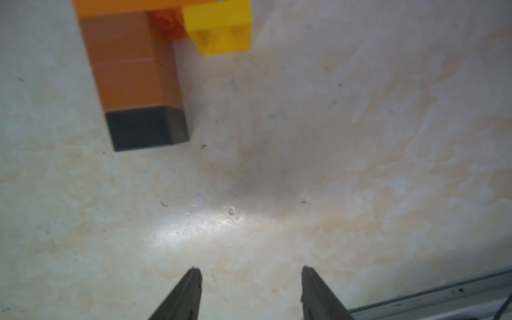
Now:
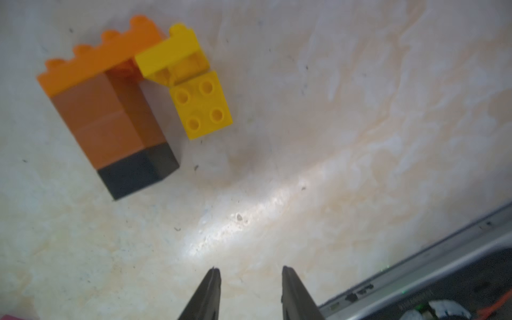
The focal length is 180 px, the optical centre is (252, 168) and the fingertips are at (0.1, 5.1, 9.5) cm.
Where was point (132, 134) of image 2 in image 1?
[155, 87]
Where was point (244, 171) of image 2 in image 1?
[250, 166]
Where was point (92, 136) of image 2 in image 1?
[111, 75]
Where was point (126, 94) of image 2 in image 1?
[159, 45]
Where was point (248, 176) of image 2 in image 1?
[253, 173]
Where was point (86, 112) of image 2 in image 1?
[114, 47]
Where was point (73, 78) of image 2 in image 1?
[111, 8]
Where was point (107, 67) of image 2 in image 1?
[151, 9]
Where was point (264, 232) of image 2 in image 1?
[252, 235]
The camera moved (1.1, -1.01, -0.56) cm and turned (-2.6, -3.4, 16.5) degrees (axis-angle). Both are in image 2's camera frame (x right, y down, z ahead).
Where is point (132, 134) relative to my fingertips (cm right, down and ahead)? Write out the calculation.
Match in image 1: (155, 87)
Lens distortion: small, but non-square pixels can throw off triangulation
Depth ≈ 9.4 cm
Right of the camera = (x - centre x) * depth / focal length = (132 - 252) * 9.4 / 180 = -6.3 cm
Down from the camera = (y - centre y) * depth / focal length = (134 - 168) * 9.4 / 180 = -1.8 cm
From the fingertips = (right, down, depth) - fingertips = (-6.3, -1.8, 9.4) - (0.1, 5.1, 9.5) = (-6.4, -6.9, -0.1) cm
Is that point where the fingertips would close? no
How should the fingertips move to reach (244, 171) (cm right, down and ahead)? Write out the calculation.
Match in image 1: (250, 166)
Lens distortion: small
Corrected for the turn = (250, 166) rotated by (2.6, 3.4, -16.5) degrees = (259, 157)
Shift in x = 259 - 244 = 15 px
Pixels from centre = 259 - 252 = 7 px
Depth = (focal length * move right - pixels from centre * move ahead) / shift = (180 * 1.1 - 7 * (-0.56)) / 15 = (198 - (-3.92)) / 15 = 201.92 / 15 = 13.5 cm
Right of the camera = (x - centre x) * depth / focal length = (244 - 252) * 13.5 / 180 = -0.6 cm
Down from the camera = (y - centre y) * depth / focal length = (171 - 168) * 13.5 / 180 = 0.2 cm
From the fingertips = (right, down, depth) - fingertips = (-0.6, 0.2, 13.5) - (0.1, 5.1, 9.5) = (-0.7, -4.9, 4.0) cm
Is that point where the fingertips would close? no
